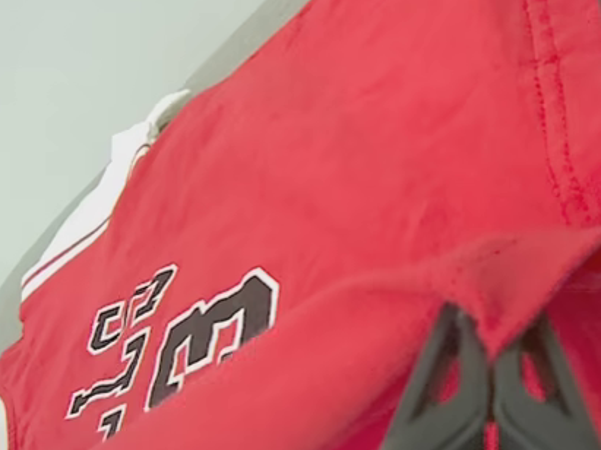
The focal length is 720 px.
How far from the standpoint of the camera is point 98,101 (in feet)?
2.422

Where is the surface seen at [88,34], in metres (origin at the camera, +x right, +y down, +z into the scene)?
(-0.174, -0.162, 0.670)

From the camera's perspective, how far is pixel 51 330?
15.95 inches

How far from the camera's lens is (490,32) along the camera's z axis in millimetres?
178

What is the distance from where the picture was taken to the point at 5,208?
2.977ft

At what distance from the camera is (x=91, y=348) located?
0.357 m

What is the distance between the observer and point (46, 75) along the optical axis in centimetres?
71.8

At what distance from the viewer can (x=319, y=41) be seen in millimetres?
284

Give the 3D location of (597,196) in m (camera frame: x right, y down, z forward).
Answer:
(0.060, -0.006, 0.138)

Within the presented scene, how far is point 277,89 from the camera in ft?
0.941

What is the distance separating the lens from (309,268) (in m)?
0.226

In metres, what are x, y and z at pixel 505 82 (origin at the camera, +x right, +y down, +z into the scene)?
(0.049, -0.035, 0.169)

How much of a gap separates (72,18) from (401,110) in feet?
1.669
